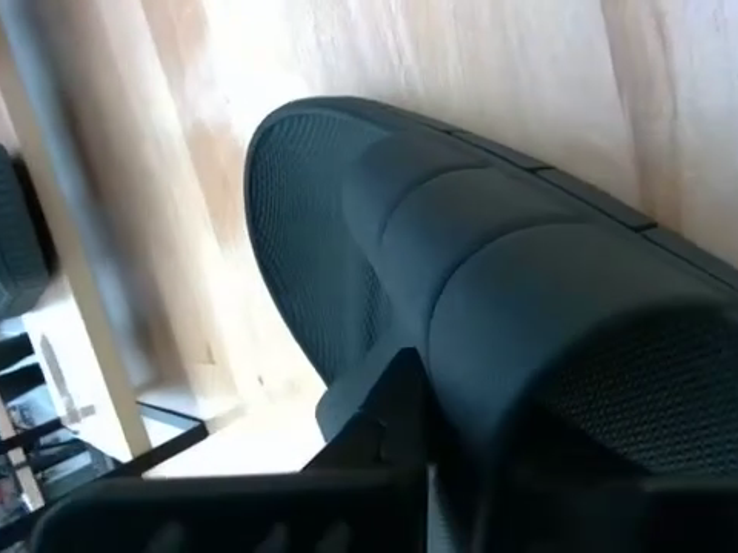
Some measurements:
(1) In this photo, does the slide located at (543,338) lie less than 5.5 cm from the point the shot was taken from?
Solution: No
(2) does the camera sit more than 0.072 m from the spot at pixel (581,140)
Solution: Yes
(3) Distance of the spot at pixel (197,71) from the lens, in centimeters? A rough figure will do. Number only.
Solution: 20
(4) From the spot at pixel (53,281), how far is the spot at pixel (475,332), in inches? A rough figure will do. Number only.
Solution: 11
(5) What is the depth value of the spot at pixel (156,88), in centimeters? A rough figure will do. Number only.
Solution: 22
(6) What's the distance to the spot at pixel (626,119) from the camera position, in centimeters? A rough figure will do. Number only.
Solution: 9
